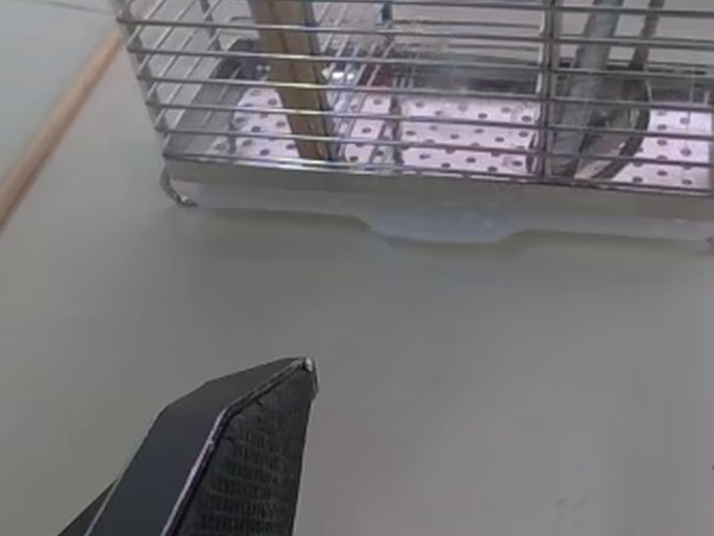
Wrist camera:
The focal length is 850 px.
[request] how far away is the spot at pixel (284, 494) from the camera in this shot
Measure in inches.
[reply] About 3.5 inches
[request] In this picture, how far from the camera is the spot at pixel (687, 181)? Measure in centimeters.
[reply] About 29.4 centimeters
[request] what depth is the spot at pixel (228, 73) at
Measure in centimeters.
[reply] About 35.3 centimeters
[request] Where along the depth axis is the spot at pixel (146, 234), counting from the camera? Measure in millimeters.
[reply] About 317 millimeters
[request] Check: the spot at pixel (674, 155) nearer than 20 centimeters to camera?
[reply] Nope
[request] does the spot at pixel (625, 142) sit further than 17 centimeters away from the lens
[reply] Yep
